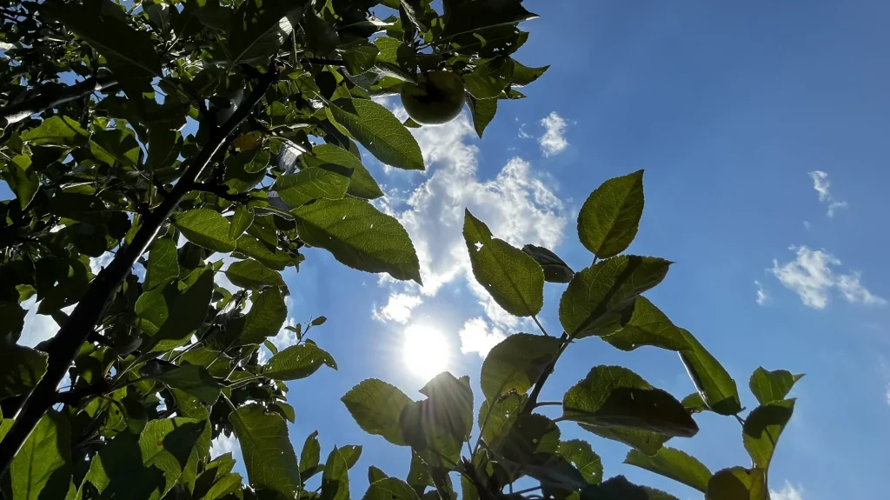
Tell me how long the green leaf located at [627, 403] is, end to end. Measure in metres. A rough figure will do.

0.08 meters

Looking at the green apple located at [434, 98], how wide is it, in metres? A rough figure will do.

0.06 meters

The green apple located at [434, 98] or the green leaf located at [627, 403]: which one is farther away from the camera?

The green apple

